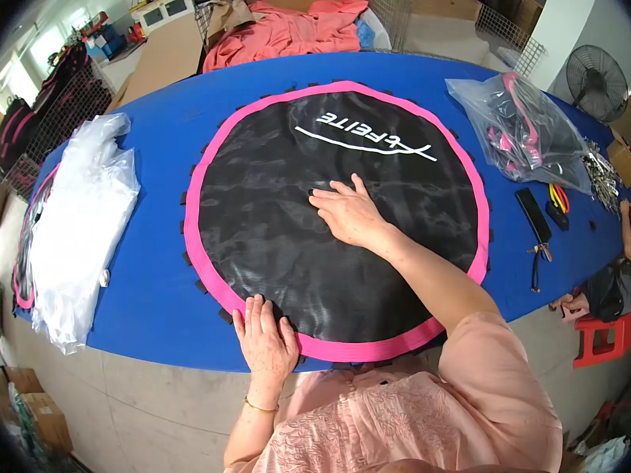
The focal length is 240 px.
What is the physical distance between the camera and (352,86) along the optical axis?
63.4cm

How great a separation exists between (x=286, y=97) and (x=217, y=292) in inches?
21.31

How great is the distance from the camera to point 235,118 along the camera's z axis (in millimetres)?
585

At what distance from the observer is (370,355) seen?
0.39 metres

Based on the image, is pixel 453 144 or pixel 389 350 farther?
pixel 453 144

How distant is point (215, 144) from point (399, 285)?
549 millimetres

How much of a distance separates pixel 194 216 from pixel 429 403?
555mm

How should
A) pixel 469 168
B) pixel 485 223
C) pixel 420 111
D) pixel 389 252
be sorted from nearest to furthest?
pixel 389 252
pixel 485 223
pixel 469 168
pixel 420 111

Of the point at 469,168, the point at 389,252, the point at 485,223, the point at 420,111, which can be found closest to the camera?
the point at 389,252

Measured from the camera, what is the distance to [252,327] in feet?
1.27

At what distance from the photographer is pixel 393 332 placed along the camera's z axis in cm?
40.2

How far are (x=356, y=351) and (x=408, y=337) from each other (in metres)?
0.10

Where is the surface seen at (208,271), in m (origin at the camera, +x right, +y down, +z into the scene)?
(-0.214, 0.070, 0.451)

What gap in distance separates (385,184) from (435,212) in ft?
0.41

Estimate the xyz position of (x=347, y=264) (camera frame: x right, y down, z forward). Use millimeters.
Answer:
(59, 52, 447)

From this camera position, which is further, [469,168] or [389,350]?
[469,168]

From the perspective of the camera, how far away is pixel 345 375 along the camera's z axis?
0.41 meters

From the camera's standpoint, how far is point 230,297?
1.442 feet

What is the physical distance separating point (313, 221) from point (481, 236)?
14.77 inches

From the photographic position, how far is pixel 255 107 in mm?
592

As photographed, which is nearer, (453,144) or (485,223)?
(485,223)

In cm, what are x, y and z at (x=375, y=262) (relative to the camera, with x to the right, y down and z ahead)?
(11.2, 4.9, 44.4)

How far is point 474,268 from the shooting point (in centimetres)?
40.9
